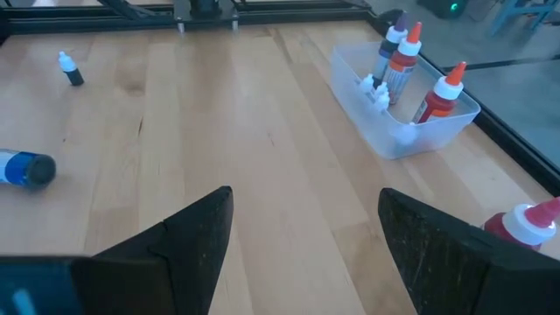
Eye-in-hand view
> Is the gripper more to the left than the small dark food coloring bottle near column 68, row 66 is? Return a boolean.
false
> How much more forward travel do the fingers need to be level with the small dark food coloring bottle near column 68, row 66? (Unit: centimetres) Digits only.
32.1
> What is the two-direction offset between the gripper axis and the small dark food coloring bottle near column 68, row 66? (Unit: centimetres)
left by 31.2, then up by 3.6
